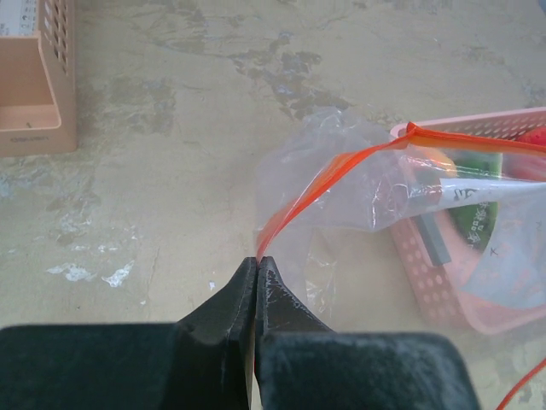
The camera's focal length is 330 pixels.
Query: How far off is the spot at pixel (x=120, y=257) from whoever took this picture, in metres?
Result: ~0.316 metres.
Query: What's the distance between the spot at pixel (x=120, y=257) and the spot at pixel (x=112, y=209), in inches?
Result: ~2.0 inches.
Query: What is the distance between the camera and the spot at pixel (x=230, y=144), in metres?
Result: ~0.387 metres.
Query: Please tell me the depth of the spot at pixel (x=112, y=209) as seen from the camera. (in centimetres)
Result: ~33.2 centimetres.
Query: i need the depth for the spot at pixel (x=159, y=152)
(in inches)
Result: ~14.4 inches.
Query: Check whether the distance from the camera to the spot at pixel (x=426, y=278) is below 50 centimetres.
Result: Yep.
